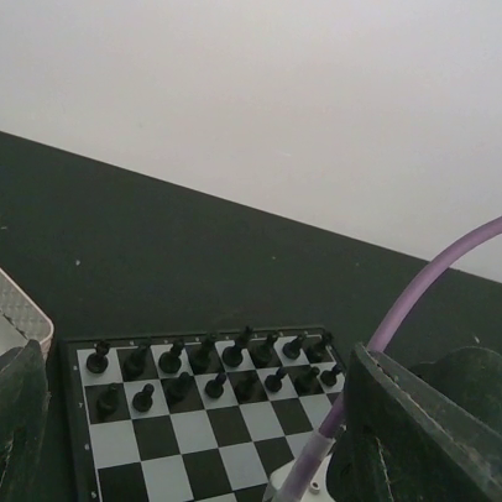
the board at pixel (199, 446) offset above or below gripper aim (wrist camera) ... 0.25 m down
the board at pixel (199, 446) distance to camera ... 0.36 m
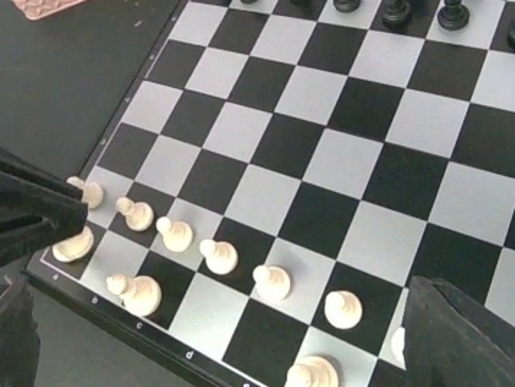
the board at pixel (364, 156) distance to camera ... 0.28 m
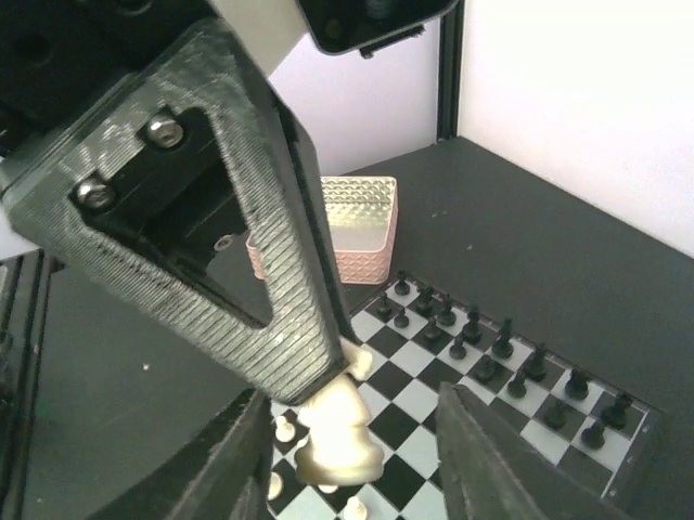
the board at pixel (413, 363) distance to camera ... 0.39 m
